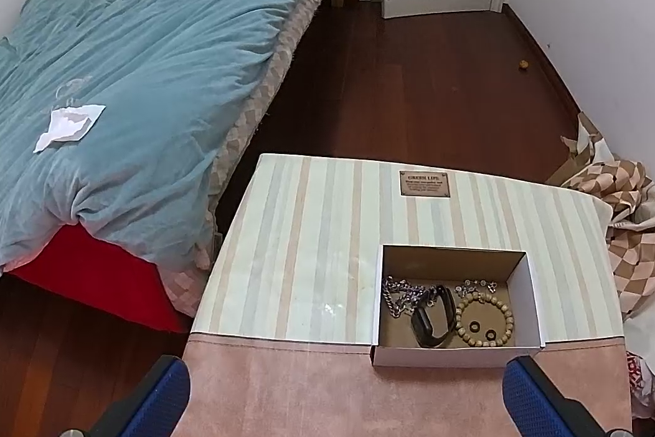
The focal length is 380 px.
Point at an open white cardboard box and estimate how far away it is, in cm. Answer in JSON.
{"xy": [528, 285], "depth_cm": 39.9}
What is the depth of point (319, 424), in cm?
38.2
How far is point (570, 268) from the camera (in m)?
0.477
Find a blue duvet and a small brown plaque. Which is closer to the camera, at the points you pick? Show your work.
Blue duvet: at (104, 104), depth ≈ 46.7 cm
Small brown plaque: at (425, 184), depth ≈ 56.8 cm
Comparison: 46.7 < 56.8
Answer: blue duvet
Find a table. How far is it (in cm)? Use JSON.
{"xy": [315, 248], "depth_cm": 51.1}
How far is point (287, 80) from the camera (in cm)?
153.7
